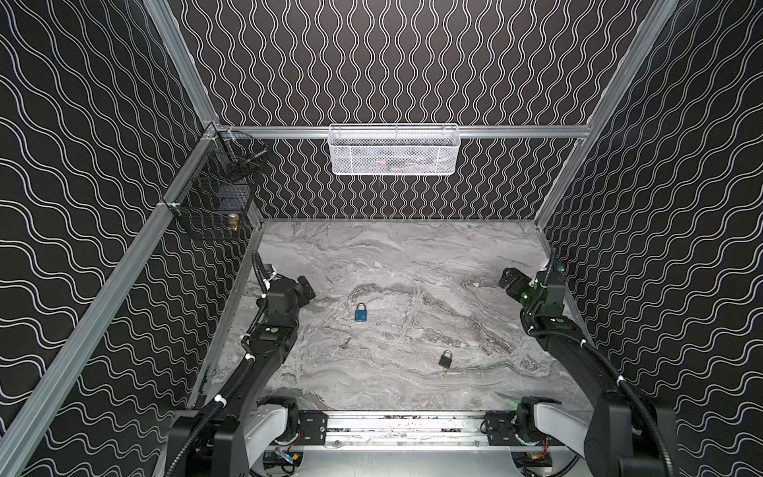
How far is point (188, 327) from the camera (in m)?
0.828
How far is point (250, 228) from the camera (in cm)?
123.6
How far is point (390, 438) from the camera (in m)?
0.749
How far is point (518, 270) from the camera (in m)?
0.786
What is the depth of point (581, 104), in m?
0.898
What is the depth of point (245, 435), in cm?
51.5
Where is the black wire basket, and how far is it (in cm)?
(222, 177), 101.2 cm
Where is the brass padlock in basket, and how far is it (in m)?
(233, 218), 0.825 m
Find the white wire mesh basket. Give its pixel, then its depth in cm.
(430, 153), 95.9 cm
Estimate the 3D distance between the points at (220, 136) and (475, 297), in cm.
97.3
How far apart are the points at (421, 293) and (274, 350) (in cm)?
55.8
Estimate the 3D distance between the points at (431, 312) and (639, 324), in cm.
54.0
